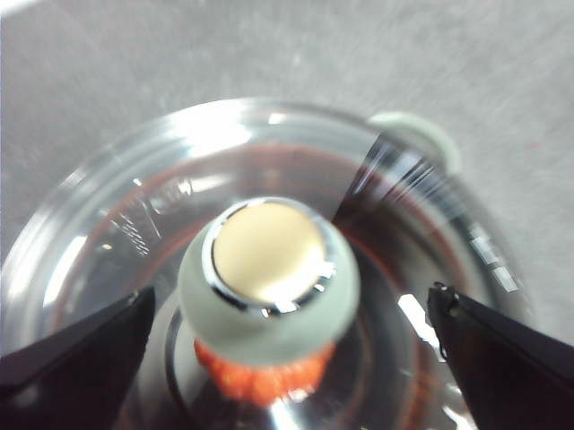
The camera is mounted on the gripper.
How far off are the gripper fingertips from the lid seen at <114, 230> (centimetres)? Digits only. 13.8
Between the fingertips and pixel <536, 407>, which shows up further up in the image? the fingertips
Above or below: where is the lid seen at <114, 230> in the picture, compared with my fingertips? above
